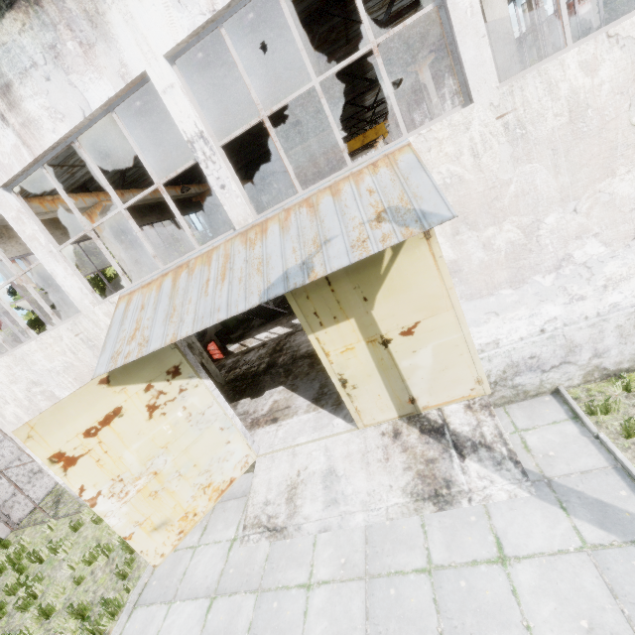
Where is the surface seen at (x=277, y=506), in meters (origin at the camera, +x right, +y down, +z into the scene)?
(-0.85, 4.01, 6.73)

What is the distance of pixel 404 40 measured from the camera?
599 inches

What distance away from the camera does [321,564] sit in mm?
5402

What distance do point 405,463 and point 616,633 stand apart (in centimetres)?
318

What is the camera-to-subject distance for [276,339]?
15047 millimetres

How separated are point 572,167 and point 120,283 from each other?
25.2 metres

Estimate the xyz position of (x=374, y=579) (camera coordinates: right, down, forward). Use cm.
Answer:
(87, 399, 483)

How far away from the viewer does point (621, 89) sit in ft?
13.8

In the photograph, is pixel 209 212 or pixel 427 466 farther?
pixel 209 212

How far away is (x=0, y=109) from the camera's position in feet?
17.5

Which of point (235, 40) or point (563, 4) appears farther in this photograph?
point (235, 40)

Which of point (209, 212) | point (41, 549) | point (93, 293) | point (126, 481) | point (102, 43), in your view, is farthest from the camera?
point (209, 212)

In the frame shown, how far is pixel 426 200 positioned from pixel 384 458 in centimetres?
495

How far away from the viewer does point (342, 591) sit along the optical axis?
4.89m

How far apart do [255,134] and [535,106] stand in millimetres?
16517

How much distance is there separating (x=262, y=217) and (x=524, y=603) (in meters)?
6.46

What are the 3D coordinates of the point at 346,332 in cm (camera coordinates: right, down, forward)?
(57, 30, 621)

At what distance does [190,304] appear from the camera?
16.9 ft

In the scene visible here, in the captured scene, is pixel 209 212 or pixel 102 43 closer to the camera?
pixel 102 43

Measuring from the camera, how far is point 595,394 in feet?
18.9

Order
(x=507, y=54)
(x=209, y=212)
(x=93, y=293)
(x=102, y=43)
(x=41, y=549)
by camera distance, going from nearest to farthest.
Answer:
(x=102, y=43), (x=93, y=293), (x=507, y=54), (x=41, y=549), (x=209, y=212)

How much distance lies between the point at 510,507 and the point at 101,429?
709cm

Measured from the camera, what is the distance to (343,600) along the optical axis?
478cm
